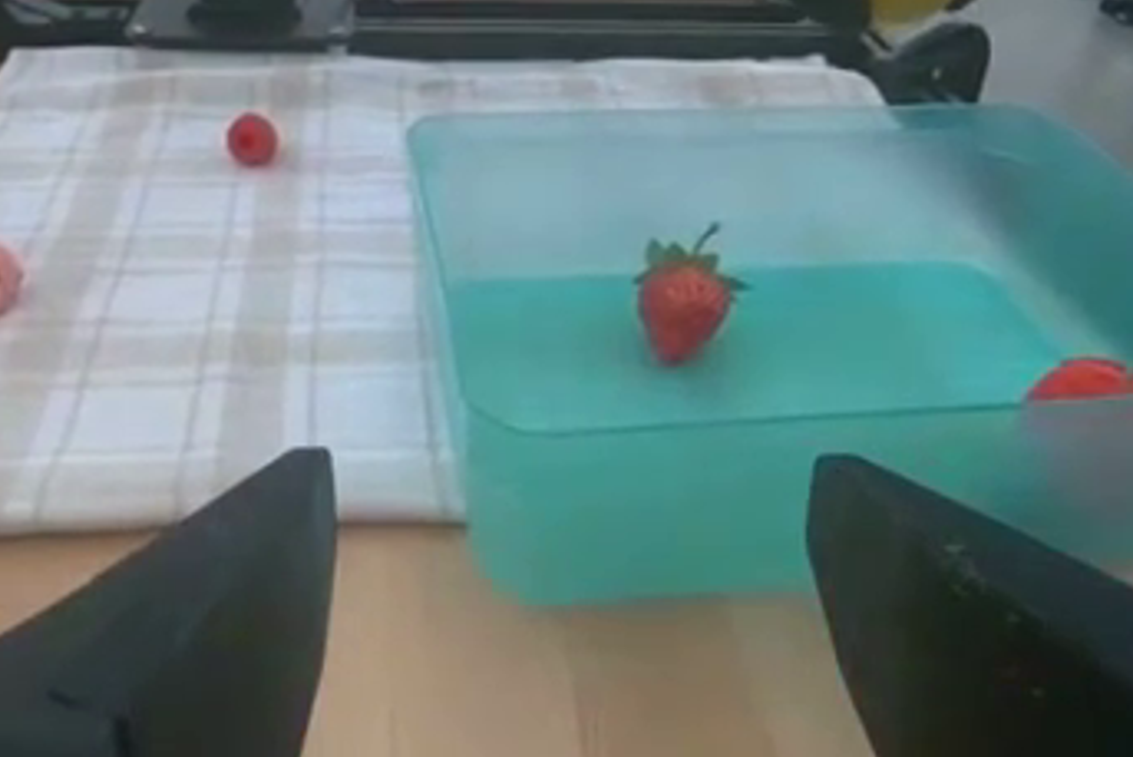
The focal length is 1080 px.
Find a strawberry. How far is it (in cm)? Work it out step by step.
Position in the image: (685, 299)
Endpoints: (677, 243), (703, 353)
Size in pixels = √((703 - 677)² + (353 - 243)²) = 113 px
Real size ≈ 4.1 cm
Depth = focal length · real size / size in pixels = 1080 · 4.1 / 113 = 39.2 cm
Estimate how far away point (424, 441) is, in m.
0.349
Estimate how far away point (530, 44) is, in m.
0.626
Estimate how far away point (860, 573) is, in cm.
9.4
